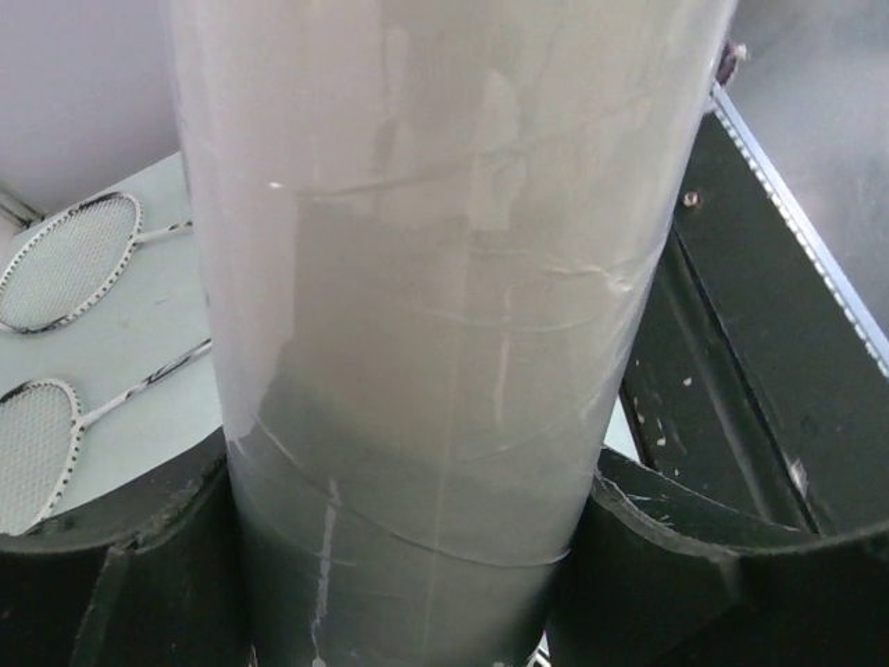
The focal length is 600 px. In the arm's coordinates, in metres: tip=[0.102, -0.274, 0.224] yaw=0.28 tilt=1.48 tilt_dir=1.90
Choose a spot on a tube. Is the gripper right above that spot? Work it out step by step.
Tube: at (438, 142)
Where the gripper would land: (581, 571)
Error right in the image ~ 0.046 m (measured parallel to the ground, though from here the point appears left of the landing spot)
Error up in the image ~ -0.025 m (measured parallel to the ground, though from here the point appears above the landing spot)
Image right, in the arm's axes = (cos(yaw), sin(yaw)) = (cos(0.28), sin(0.28)) = (0.961, 0.276)
Image up, in the arm's axes = (-sin(yaw), cos(yaw)) = (-0.276, 0.961)
Move = error right * image right + error up * image up = 0.046 * (0.961, 0.276) + (-0.025) * (-0.276, 0.961) = (0.051, -0.011) m
Goal = tip + move = (0.102, -0.274) + (0.051, -0.011) = (0.153, -0.285) m
Distance to move = sqrt(0.051**2 + (-0.011)**2) = 0.052 m
Lined up (within 0.02 m)? 0.052 >= 0.02, so no
